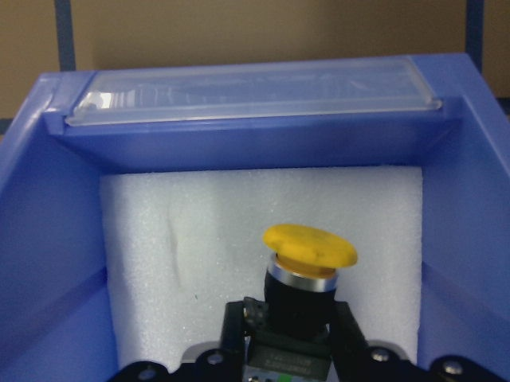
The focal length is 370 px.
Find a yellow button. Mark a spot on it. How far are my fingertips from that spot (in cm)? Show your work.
Where the fingertips would meet: at (285, 324), depth ≈ 16.0 cm
Yellow button: at (308, 251), depth ≈ 14.0 cm
Forward = object depth - fingertip depth = 14.0 - 16.0 = -2.0 cm
Right of the fingertips ≈ 0.7 cm
Down from the fingertips ≈ -3.5 cm
Distance = √(forward² + right² + down²) = √((-2.0)² + 0.7² + (-3.5)²) = 4.1 cm
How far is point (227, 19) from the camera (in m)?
0.215
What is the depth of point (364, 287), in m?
0.199
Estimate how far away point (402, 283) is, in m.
0.198
